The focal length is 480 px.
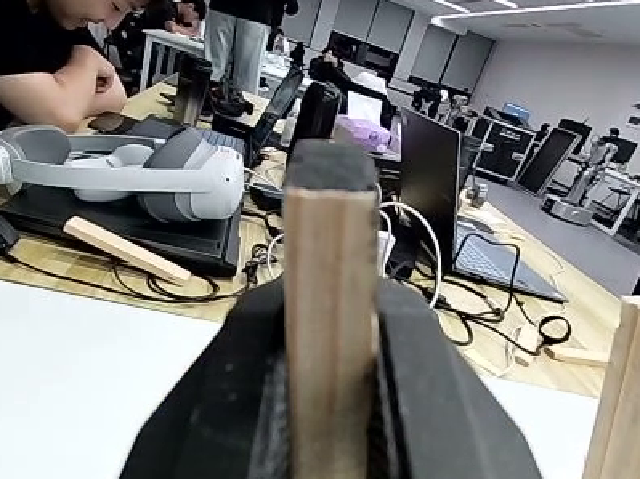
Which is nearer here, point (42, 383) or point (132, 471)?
point (132, 471)

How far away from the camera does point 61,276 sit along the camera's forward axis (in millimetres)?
507

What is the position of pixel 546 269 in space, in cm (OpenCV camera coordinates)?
(51.9, 7.0, 109.8)

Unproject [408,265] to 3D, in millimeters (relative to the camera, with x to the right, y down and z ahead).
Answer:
(150, 44, 820)

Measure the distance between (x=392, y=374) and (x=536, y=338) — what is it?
0.740 m

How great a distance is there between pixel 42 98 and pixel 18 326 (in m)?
0.589

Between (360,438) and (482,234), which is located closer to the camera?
(360,438)

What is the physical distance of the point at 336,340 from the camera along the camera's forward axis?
67 millimetres

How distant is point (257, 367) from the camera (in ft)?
0.221

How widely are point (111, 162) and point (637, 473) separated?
71.9cm

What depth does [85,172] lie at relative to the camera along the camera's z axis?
586 millimetres

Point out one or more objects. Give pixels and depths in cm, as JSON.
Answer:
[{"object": "held leg", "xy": [331, 438], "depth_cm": 7.2}]

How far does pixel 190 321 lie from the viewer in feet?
1.608

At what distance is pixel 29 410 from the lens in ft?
1.105

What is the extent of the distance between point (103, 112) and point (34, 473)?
944 mm

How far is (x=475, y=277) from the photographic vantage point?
2.876 feet

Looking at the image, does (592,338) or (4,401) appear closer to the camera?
(4,401)

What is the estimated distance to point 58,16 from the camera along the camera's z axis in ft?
2.999
